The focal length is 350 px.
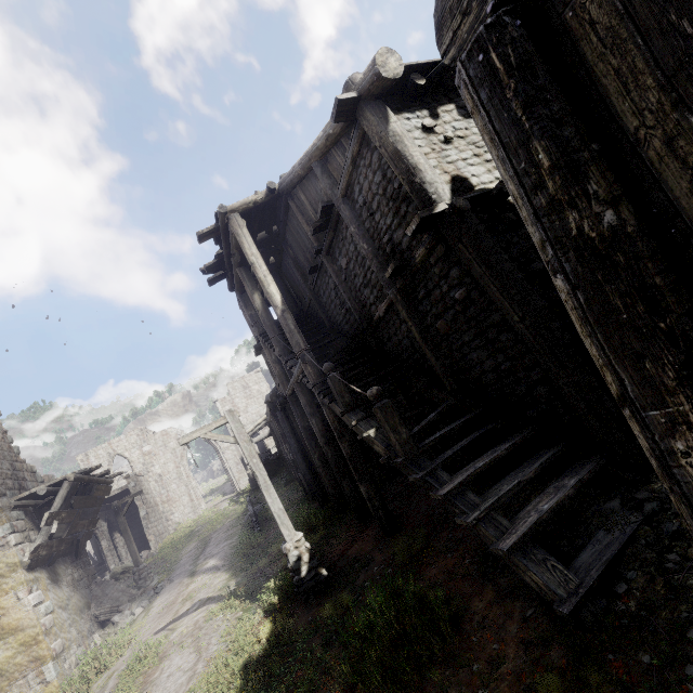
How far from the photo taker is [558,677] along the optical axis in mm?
3078

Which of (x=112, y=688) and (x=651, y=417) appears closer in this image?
(x=651, y=417)

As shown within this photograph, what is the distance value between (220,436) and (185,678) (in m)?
4.85

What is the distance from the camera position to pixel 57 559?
45.5ft

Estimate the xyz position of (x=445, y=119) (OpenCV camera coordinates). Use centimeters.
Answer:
(201, -460, 703)

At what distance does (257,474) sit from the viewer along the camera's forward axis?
871cm

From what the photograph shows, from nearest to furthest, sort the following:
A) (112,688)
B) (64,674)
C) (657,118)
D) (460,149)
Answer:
(657,118), (460,149), (112,688), (64,674)

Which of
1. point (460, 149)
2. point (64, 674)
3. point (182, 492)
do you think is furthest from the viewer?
point (182, 492)

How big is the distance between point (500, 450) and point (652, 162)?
15.6 feet

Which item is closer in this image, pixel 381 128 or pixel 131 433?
pixel 381 128

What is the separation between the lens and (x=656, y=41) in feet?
5.19

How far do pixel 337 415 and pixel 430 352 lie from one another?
10.5 ft

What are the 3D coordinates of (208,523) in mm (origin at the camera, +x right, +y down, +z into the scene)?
(-10776, 13819, 27047)

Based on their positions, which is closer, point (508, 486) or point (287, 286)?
point (508, 486)

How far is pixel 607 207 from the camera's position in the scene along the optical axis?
182cm

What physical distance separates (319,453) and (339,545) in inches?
152

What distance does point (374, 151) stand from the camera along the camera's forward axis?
704 cm

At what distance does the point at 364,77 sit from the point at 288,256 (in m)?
7.96

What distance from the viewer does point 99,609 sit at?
48.1ft

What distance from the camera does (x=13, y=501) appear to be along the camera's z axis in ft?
41.1

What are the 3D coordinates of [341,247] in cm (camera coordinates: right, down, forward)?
(-14, -284, 994)

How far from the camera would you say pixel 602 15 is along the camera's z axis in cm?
171

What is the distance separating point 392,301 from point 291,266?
7.11 metres
